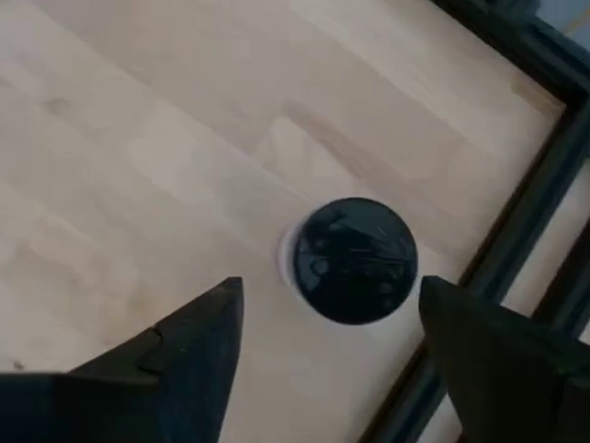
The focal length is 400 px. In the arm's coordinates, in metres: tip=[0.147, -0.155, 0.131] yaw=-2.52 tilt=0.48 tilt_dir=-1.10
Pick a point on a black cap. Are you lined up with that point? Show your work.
Black cap: pixel (354, 262)
Spot straight below the gripper: (315, 287)
Error right in the image ≈ 0.014 m
Error up in the image ≈ 0.009 m
Image right, in the arm's axes = (cos(yaw), sin(yaw)) = (cos(-2.52), sin(-2.52)) = (-0.813, -0.582)
Image up, in the arm's axes = (-sin(yaw), cos(yaw)) = (0.582, -0.813)
Move = error right × image right + error up × image up = 0.014 × (-0.813, -0.582) + 0.009 × (0.582, -0.813) = (-0.006, -0.015) m
Goal = tip + move = (0.147, -0.155) + (-0.006, -0.015) = (0.141, -0.170) m
Length of the move = √((-0.006)² + (-0.015)²) = 0.016 m
Lined up (within 0.02 m)? 0.016 < 0.02, so yes
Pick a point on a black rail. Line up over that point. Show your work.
Black rail: pixel (537, 211)
Spot straight below the gripper: (315, 287)
Error right in the image ≈ 0.156 m
Error up in the image ≈ 0.042 m
Image right, in the arm's axes = (cos(yaw), sin(yaw)) = (cos(-2.52), sin(-2.52)) = (-0.813, -0.582)
Image up, in the arm's axes = (-sin(yaw), cos(yaw)) = (0.582, -0.813)
Move = error right × image right + error up × image up = 0.156 × (-0.813, -0.582) + 0.042 × (0.582, -0.813) = (-0.102, -0.125) m
Goal = tip + move = (0.147, -0.155) + (-0.102, -0.125) = (0.045, -0.280) m
Length of the move = √((-0.102)² + (-0.125)²) = 0.161 m
Lined up already (within 0.02 m)? 0.161 ≥ 0.02, so no
